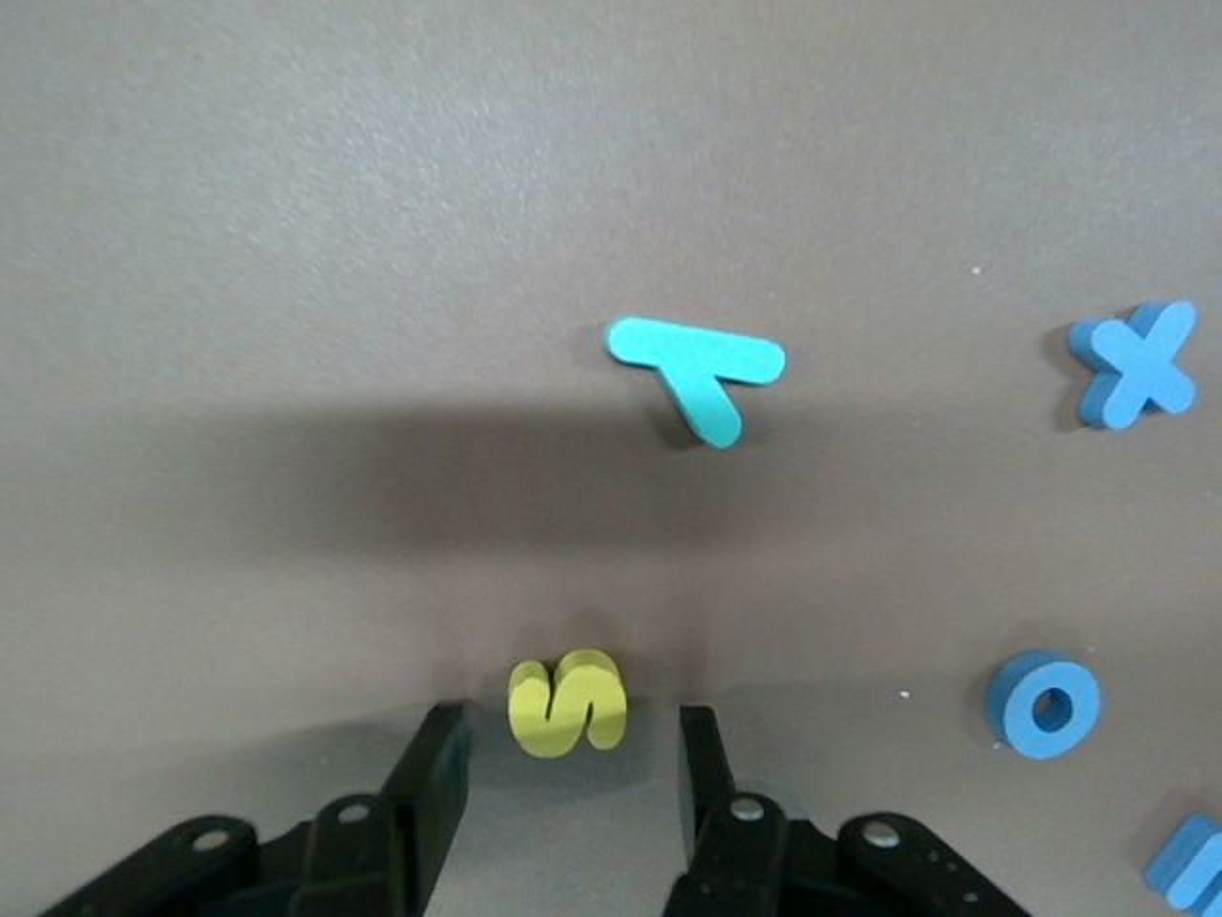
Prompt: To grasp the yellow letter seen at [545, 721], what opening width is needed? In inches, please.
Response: About 1 in.

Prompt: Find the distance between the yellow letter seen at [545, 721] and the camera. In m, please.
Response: Its depth is about 0.15 m.

